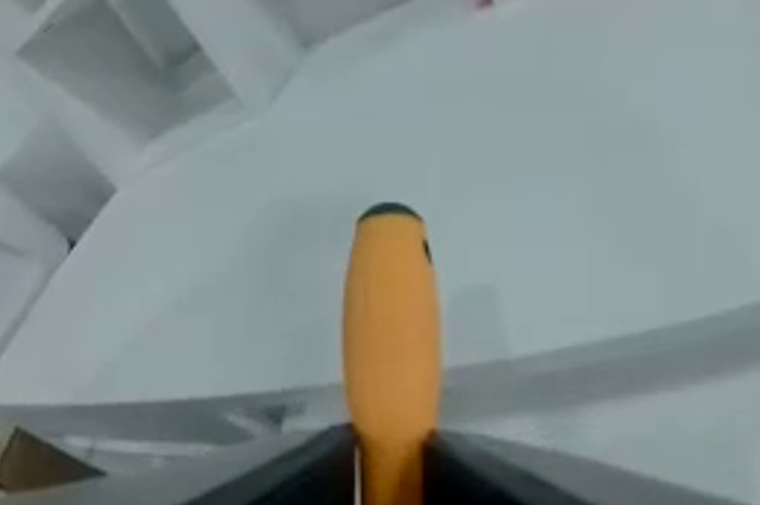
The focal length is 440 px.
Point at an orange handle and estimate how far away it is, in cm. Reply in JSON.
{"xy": [394, 315], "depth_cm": 12.2}
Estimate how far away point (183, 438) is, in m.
0.288
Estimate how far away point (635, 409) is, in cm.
23.4
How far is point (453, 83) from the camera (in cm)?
34.2
